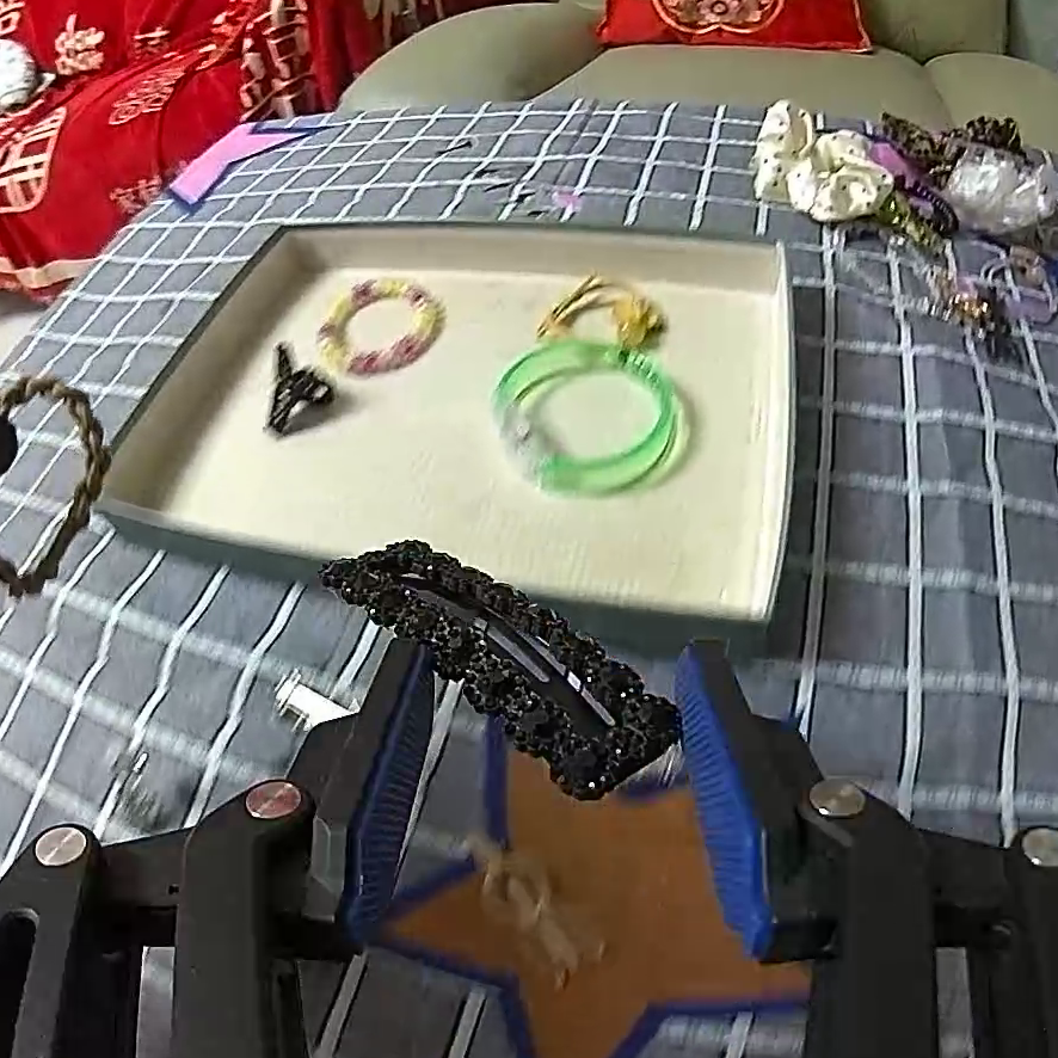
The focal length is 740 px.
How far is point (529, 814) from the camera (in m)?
0.22
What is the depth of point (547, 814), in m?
0.22
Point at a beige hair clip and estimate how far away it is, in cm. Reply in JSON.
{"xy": [533, 903], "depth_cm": 19.6}
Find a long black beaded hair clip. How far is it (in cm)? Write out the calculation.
Pixel: (498, 652)
Opposite edges: (465, 694), (541, 607)
Size in the image = sqrt((541 - 465)^2 + (694 - 607)^2) = 116 px
Physical size ≈ 2.1 cm
Distance = focal length * physical size / size in the image = 740 * 2.1 / 116 = 13.4 cm
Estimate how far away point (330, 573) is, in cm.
13.9
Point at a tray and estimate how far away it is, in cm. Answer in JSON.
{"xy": [451, 488], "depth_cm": 29.9}
